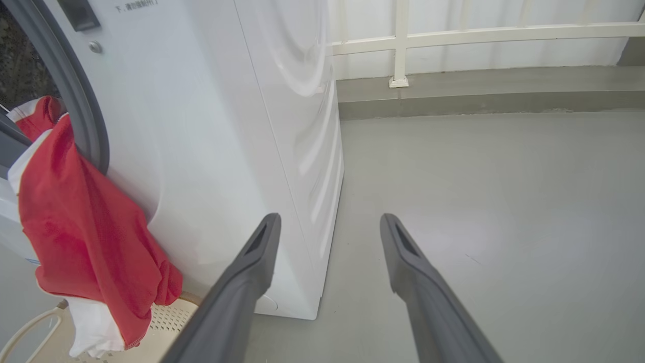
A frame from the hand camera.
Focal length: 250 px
**Question:** What distance is the point at (78,213) from the camera at? Round it. Say it as you would aloud.
**Answer:** twenty-three centimetres

**Question:** Which is the far one, the point at (51,175) or the point at (102,21)?
**Answer:** the point at (51,175)

**Question:** Estimate the distance between the camera and the point at (220,191). Round it. Say it as you would aloud.
**Answer:** twenty-three centimetres

**Question:** Which is closer to the camera if you compare the point at (584,30) and the point at (263,333)?
**Answer:** the point at (263,333)

**Question:** What's the depth of the point at (584,146) in this frame? Round it. Say it as you would aloud.
**Answer:** sixty-five centimetres

**Question:** What's the distance between the point at (102,21) and the point at (78,213)? Round it. Say it as you would aloud.
**Answer:** seventeen centimetres

